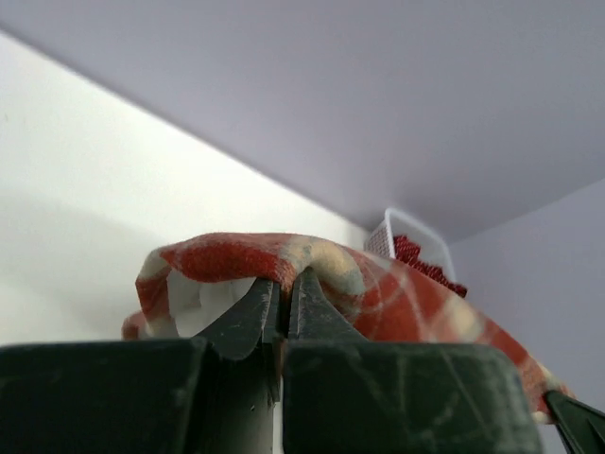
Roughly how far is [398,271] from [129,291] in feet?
1.352

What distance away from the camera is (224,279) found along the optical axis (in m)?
0.136

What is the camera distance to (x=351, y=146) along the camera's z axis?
725 millimetres

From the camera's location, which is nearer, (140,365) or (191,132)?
(140,365)

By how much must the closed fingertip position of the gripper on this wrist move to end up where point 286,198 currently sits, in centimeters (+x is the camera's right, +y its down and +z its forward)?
(-3.3, -8.8, 63.1)

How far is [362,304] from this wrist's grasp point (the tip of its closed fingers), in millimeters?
39

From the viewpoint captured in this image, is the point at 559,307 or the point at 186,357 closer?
the point at 186,357

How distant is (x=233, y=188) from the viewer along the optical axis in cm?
69.0

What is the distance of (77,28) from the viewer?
1.782 feet

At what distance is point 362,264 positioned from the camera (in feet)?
0.577

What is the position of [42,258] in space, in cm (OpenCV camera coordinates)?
(-31.4, 3.1, 43.7)

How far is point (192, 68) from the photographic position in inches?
23.34

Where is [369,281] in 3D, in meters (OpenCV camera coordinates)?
(0.030, 0.023, 0.173)

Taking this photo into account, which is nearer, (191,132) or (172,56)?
(172,56)

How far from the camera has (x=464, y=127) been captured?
2.221 ft

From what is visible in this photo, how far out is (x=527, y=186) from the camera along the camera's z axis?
0.810 m

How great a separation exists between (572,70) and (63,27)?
2.566 ft

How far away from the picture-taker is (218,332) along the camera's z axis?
8.1cm

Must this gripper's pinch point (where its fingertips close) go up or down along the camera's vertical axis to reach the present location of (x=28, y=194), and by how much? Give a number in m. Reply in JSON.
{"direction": "up", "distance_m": 0.063}

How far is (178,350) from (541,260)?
953 millimetres

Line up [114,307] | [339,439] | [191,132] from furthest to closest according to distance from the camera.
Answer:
[191,132] → [114,307] → [339,439]

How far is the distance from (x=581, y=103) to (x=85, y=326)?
0.832 metres

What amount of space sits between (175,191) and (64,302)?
0.235 m

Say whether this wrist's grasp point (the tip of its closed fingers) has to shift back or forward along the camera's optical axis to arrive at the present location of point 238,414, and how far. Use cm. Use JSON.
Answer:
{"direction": "back", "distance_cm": 8.9}

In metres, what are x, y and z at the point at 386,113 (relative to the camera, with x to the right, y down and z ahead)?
(0.145, -0.211, 0.659)

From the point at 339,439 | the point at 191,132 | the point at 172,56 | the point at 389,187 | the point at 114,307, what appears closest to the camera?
the point at 339,439

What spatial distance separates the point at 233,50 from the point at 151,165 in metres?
0.222
